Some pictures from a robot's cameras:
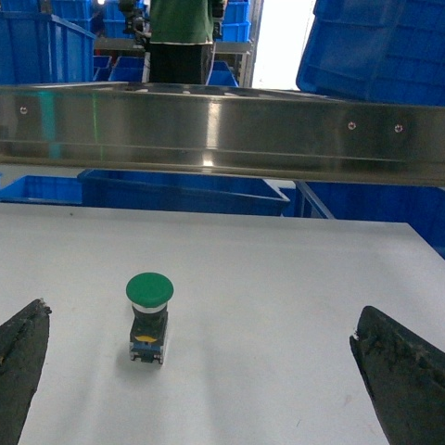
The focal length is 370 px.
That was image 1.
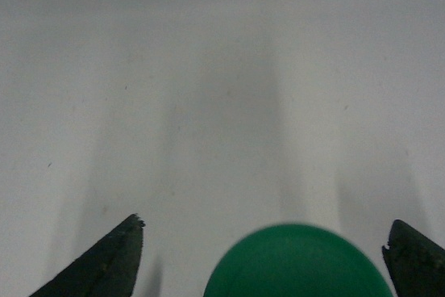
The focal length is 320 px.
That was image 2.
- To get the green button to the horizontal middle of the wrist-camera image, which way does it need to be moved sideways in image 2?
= left
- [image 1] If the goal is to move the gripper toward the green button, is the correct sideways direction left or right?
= left
